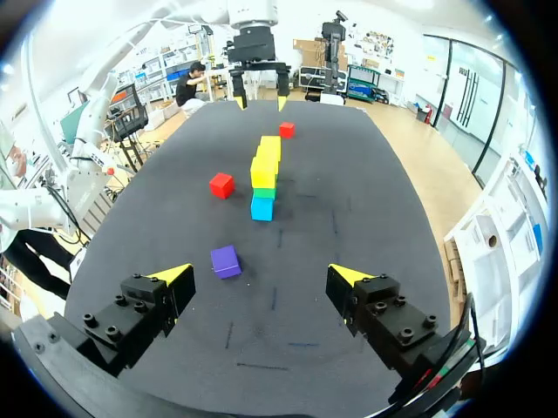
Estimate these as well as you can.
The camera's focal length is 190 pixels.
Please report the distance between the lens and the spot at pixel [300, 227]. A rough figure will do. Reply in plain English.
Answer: Its depth is about 270 mm.
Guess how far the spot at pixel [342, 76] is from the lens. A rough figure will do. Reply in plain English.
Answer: That's 2714 mm.
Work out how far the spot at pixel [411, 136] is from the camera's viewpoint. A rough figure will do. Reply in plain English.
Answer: Depth: 2081 mm.
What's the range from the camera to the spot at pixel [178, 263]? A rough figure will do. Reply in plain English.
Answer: 238 mm from the camera.
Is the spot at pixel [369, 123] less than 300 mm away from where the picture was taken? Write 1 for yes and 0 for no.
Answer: 0
